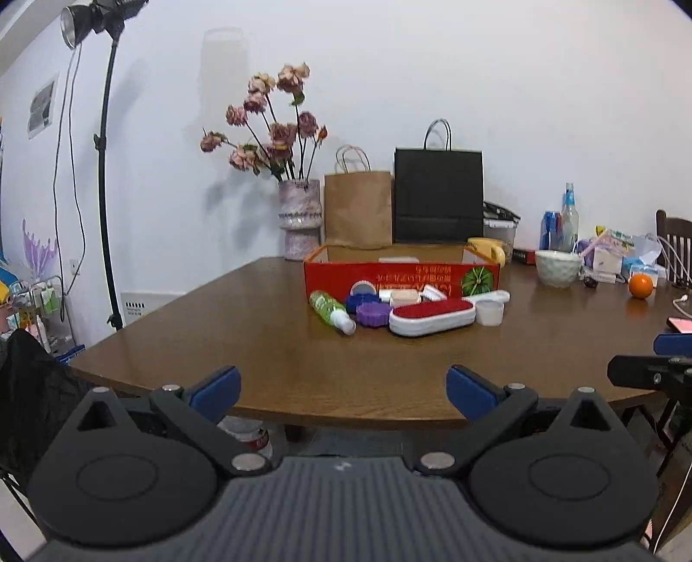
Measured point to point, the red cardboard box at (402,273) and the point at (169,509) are 489 mm apart.
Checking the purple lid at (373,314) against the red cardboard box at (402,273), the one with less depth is the purple lid.
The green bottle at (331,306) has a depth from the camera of 444 mm.
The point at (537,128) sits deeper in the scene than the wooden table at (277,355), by 463 mm.
